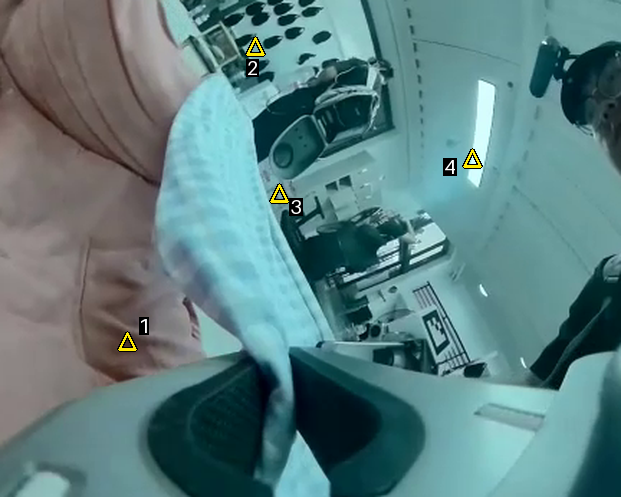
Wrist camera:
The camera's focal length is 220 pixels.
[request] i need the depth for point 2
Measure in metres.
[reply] 2.22
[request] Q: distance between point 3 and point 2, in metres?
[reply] 2.17
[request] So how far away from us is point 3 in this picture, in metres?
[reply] 3.26
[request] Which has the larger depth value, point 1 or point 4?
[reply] point 4
